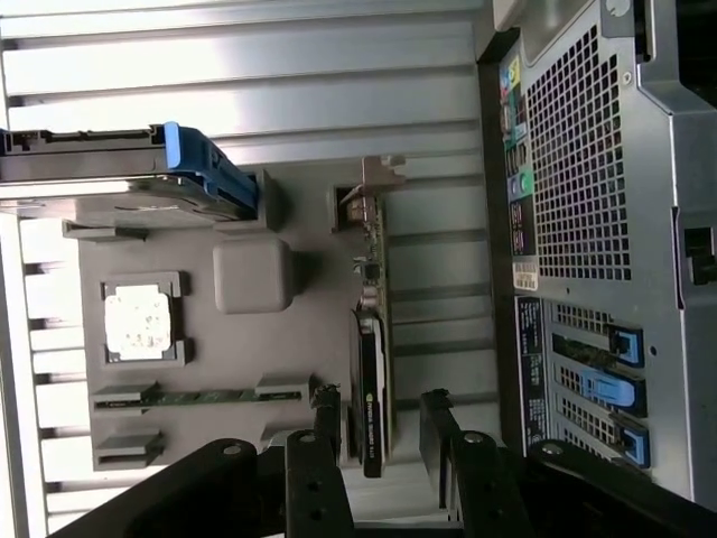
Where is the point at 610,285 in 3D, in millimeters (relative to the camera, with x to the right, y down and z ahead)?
(110, 5, 191)

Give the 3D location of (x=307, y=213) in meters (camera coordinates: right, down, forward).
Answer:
(-0.035, -0.043, 0.312)

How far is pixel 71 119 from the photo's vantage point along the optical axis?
0.313m

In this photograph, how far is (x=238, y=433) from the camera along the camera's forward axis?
0.313 meters

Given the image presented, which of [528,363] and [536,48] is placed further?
[528,363]

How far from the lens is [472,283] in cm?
31.7

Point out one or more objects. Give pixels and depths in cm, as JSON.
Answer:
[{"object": "green RAM stick", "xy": [203, 395], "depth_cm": 30.2}, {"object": "gpu", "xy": [370, 371], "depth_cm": 23.7}, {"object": "hard drive", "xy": [102, 168], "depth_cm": 16.1}, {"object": "grey parts holder", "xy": [304, 337], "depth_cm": 31.4}, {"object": "open computer case", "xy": [605, 224], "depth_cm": 19.1}, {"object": "CPU", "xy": [140, 319], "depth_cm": 29.5}]

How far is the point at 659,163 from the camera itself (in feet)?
0.508

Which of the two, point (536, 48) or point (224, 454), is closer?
point (224, 454)

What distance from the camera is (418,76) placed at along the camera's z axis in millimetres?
313

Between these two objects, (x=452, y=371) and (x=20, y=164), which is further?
(x=452, y=371)

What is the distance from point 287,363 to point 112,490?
16.1 cm

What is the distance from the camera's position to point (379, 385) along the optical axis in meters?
0.237

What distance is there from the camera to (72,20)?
12.24 inches

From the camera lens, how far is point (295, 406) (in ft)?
1.022

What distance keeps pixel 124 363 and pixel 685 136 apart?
32.6 cm

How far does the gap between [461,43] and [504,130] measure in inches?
3.04

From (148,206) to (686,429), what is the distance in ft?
0.765
